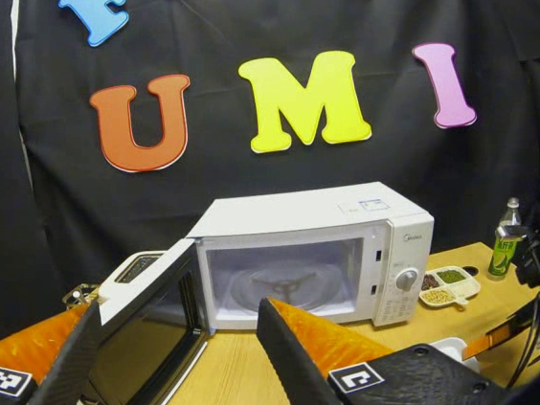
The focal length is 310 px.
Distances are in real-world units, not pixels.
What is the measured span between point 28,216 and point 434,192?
3.930 feet

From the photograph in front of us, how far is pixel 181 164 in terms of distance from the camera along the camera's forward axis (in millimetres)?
789

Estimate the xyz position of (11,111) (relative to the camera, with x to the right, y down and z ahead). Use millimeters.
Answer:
(-744, -300, 624)

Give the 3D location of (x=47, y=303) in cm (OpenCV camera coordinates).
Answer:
(-66.0, 38.7, 72.5)

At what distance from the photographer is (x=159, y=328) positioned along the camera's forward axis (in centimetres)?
35.9

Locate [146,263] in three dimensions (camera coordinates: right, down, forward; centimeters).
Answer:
(-22.6, 13.7, 53.6)

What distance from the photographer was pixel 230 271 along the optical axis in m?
0.624

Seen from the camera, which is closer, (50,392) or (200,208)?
(50,392)

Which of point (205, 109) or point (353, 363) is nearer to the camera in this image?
point (353, 363)

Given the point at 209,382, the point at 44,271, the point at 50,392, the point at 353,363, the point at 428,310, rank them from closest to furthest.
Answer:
the point at 50,392
the point at 353,363
the point at 209,382
the point at 428,310
the point at 44,271

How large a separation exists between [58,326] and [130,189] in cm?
74.7

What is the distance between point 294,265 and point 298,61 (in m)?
0.596

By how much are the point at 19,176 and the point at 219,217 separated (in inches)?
25.19

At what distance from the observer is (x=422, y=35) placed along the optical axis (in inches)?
28.90

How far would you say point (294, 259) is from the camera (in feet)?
2.192

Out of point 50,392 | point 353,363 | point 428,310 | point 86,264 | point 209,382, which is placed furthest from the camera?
point 86,264

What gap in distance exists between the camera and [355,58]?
76.1 centimetres

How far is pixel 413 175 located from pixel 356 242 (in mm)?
434

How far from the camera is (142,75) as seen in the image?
0.734 meters

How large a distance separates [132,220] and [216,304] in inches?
16.22

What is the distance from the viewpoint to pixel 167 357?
0.395 m

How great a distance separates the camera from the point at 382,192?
23.01 inches

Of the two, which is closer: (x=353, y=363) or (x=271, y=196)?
(x=353, y=363)
